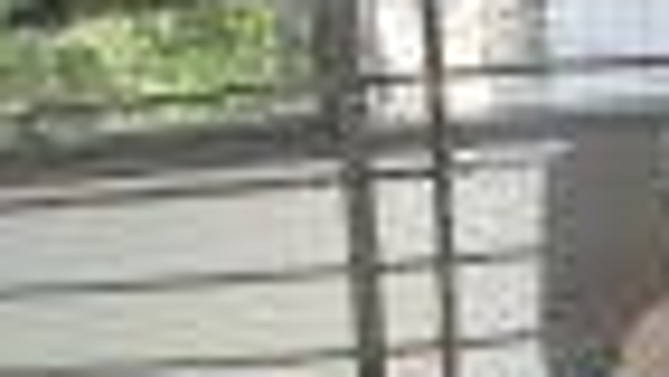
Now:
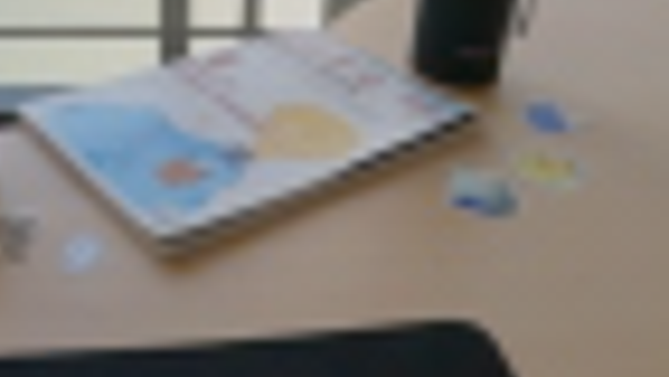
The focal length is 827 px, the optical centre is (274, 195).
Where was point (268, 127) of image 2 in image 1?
out of view
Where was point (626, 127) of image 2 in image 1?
out of view
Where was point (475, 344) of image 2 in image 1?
out of view
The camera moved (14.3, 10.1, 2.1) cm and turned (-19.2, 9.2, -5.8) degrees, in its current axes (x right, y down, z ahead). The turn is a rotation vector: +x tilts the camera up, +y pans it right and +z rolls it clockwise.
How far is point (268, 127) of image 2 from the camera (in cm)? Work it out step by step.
Match in image 1: out of view, so can't triangulate
Estimated depth ≈ 58.4 cm
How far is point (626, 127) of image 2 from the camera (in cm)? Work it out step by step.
Match in image 1: out of view, so can't triangulate
Estimated depth ≈ 64.9 cm
